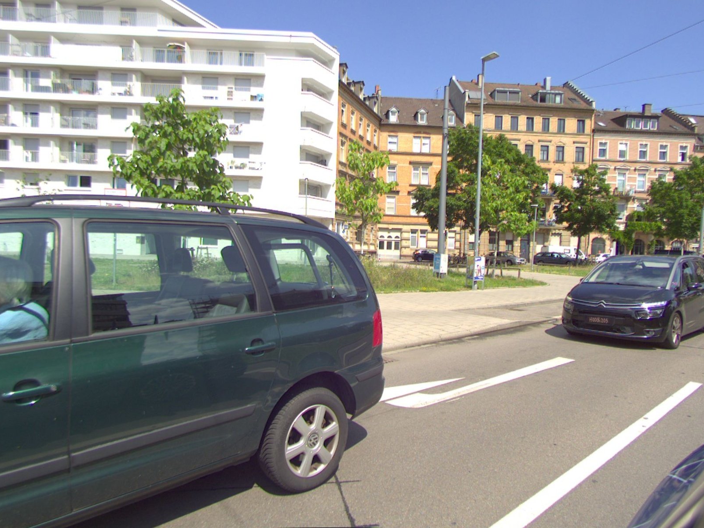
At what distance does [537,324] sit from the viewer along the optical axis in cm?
1005

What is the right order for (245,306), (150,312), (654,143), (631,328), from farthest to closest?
(654,143) → (631,328) → (245,306) → (150,312)

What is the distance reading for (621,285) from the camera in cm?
824

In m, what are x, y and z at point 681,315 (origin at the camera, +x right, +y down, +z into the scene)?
(5.70, 0.86, 7.86)

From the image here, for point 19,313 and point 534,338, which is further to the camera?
point 534,338

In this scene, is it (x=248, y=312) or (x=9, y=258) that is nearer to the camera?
(x=9, y=258)

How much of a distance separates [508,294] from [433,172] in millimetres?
39644

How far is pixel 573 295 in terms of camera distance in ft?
28.3

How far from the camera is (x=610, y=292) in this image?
796cm

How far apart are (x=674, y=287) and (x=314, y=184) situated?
111 feet

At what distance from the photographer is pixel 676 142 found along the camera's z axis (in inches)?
2192

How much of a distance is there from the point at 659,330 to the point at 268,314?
6894mm

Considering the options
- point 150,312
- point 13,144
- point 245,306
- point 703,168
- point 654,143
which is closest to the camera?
point 150,312

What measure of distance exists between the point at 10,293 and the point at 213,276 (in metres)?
1.12

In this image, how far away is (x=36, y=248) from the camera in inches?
115

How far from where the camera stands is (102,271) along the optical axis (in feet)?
7.03

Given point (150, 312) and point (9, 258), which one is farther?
point (150, 312)

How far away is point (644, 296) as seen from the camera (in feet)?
25.5

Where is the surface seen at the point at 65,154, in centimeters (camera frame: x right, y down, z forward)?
(-2436, -895, 3584)

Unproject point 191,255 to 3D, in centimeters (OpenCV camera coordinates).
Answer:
(-125, -6, 333)

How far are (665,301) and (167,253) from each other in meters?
8.04

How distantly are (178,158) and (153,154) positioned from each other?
0.69 metres

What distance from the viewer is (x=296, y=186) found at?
1450 inches
